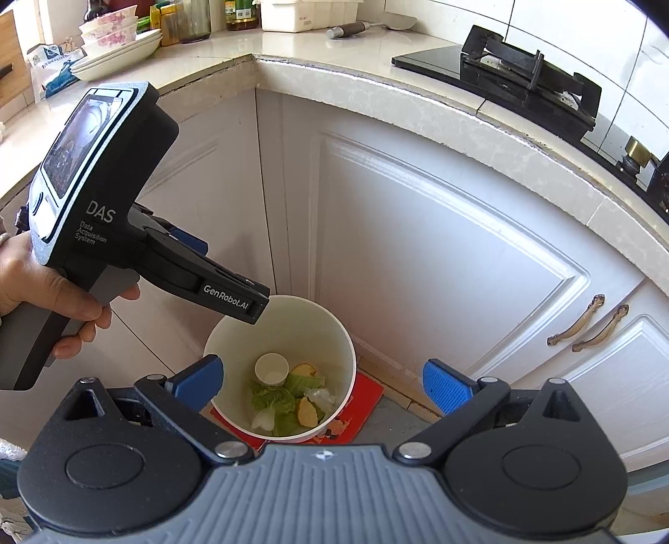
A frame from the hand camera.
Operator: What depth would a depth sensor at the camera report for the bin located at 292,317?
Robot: 0.565 m
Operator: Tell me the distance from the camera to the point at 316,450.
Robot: 0.055 m
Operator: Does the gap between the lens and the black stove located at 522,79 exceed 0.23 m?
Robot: Yep
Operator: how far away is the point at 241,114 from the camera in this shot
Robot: 0.444 m
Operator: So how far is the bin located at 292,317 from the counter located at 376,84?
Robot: 0.411 m
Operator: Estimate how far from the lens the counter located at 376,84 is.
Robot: 0.278 m
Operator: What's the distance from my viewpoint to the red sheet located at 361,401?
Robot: 0.727 m
